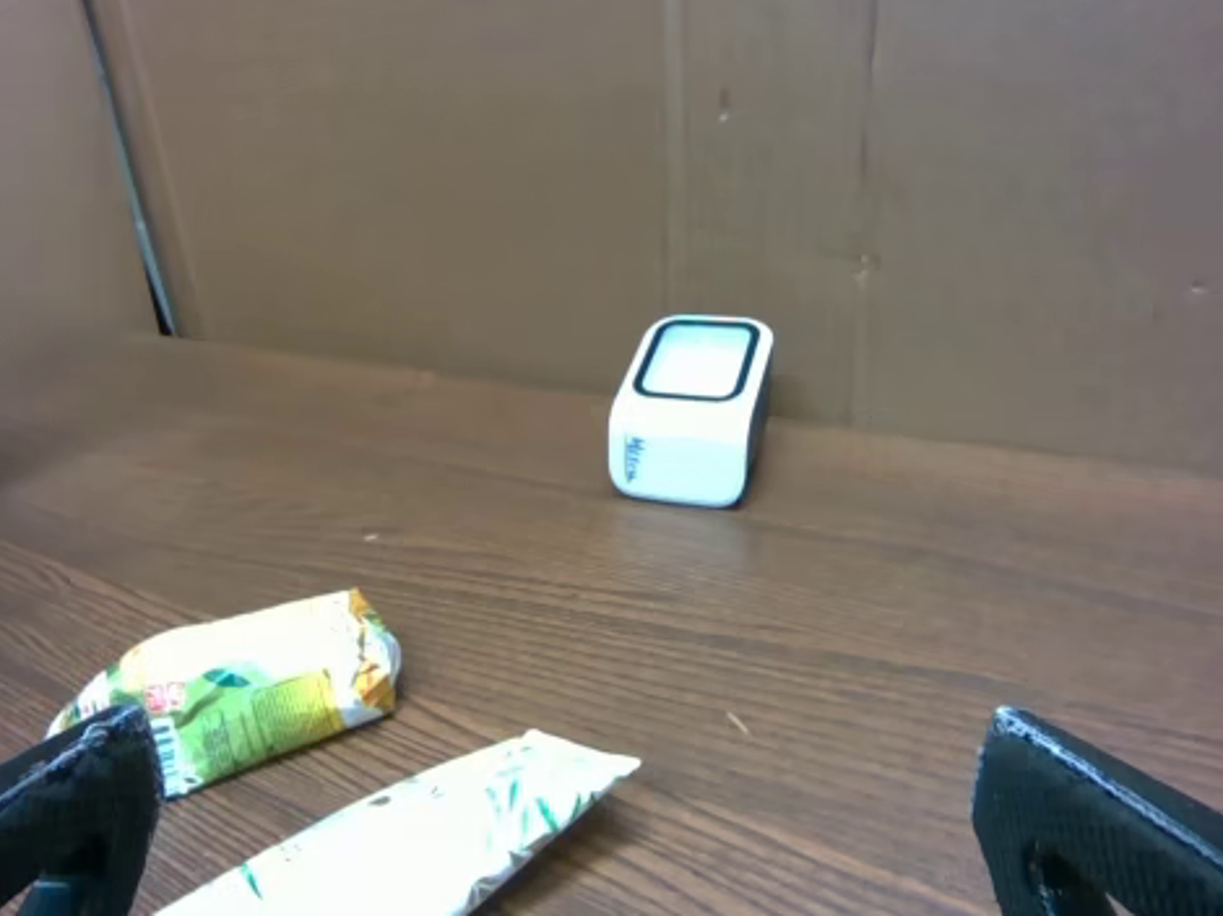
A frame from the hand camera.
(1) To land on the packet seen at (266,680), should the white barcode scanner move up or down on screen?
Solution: down
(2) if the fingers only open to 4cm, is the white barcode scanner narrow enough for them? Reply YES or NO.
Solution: NO
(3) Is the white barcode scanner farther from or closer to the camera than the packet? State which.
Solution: farther
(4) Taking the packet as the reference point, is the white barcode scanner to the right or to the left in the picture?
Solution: right
